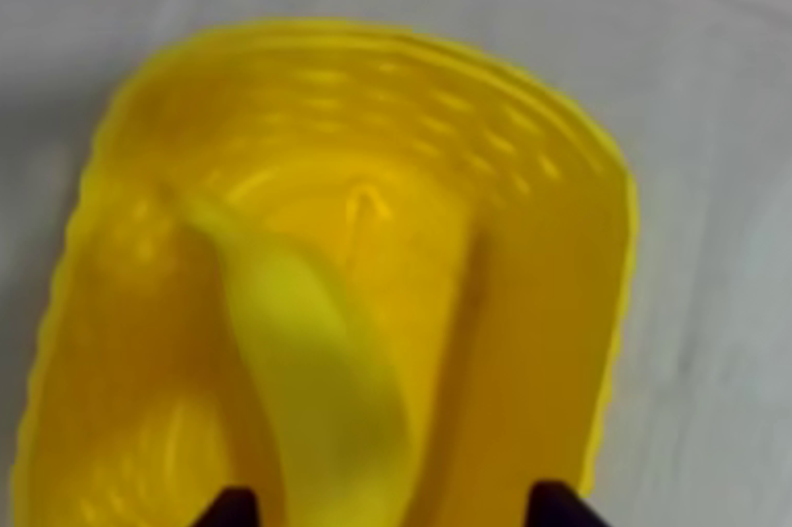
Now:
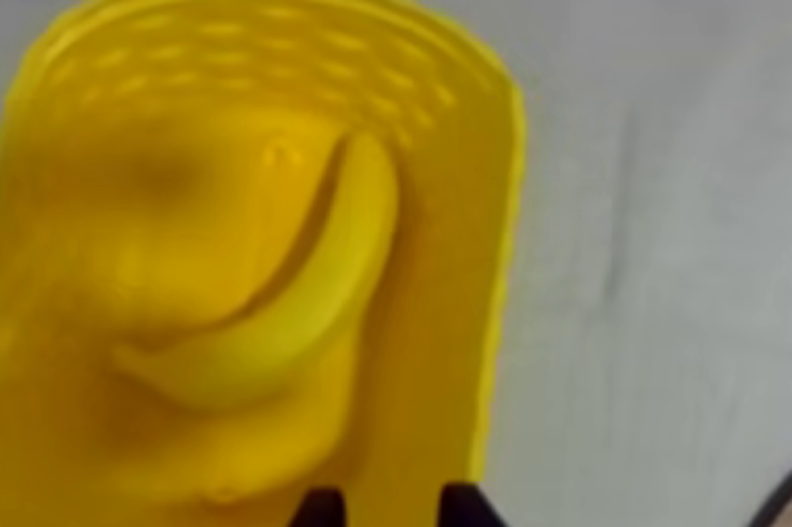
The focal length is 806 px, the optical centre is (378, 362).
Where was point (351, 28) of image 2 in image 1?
[461, 90]
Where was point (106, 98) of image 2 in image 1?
[191, 134]
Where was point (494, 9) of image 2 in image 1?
[589, 65]
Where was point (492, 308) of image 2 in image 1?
[592, 408]
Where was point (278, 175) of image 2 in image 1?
[361, 223]
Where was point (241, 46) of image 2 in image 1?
[339, 93]
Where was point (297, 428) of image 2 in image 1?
[363, 486]
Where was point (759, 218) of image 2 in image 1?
out of view
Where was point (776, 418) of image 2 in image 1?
out of view
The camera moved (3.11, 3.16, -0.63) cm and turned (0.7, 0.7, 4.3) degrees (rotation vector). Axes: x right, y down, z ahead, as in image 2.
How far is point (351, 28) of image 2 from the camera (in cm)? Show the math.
In image 1: (461, 90)
Lens distortion: too large to triangulate
Depth by eye ≈ 30.0 cm
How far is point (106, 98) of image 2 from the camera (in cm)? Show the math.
In image 1: (191, 134)
Lens distortion: too large to triangulate
Depth by eye ≈ 32.4 cm
